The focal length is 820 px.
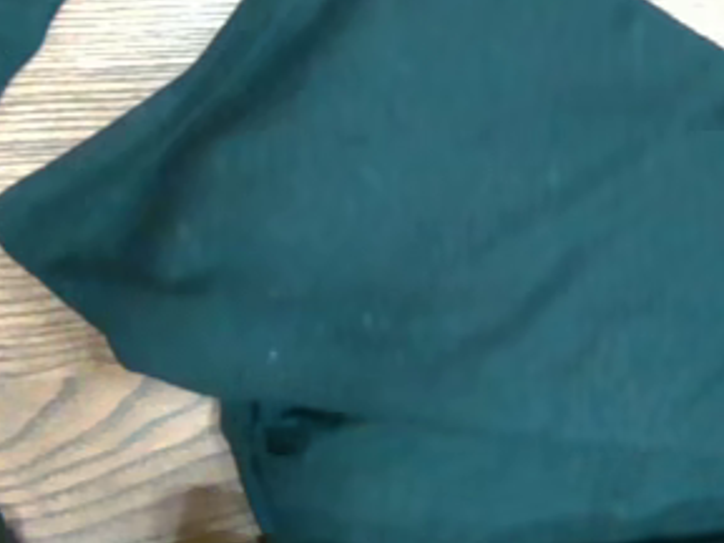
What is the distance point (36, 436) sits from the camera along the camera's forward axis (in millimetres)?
316

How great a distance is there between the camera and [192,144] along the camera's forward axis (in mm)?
318

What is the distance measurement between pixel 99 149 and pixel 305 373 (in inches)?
4.59

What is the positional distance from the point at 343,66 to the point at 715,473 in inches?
9.15

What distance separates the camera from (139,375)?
32.0 cm

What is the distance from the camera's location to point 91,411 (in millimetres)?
318

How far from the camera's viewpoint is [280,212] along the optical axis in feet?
1.064

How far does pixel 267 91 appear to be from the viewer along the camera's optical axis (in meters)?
0.325

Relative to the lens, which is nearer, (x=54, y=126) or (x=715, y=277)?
(x=54, y=126)

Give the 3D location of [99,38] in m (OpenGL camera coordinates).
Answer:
(-0.101, 0.090, -0.320)

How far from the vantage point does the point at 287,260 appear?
32.4 centimetres

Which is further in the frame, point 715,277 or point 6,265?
point 715,277

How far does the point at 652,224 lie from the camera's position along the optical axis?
34.0 centimetres

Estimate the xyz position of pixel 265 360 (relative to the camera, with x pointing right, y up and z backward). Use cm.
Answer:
(-3.7, -3.4, -31.9)

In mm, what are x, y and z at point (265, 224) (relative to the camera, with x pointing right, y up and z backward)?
(-37, 18, -323)

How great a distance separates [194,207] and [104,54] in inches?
2.73

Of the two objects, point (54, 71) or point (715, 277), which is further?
point (715, 277)

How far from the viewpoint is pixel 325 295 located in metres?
0.326

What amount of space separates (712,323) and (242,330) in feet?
0.649

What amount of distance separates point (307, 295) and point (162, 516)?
0.102 meters

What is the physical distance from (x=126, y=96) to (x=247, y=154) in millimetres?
51
